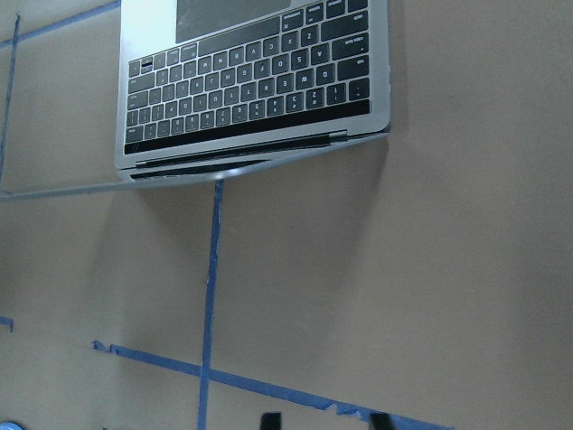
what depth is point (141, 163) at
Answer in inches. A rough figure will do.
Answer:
17
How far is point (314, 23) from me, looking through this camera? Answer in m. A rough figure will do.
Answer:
0.35
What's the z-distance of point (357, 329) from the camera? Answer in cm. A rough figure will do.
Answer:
32
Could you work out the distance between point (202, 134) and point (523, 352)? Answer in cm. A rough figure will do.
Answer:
31
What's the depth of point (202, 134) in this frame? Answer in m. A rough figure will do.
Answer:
0.40
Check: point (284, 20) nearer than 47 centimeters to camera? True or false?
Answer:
true
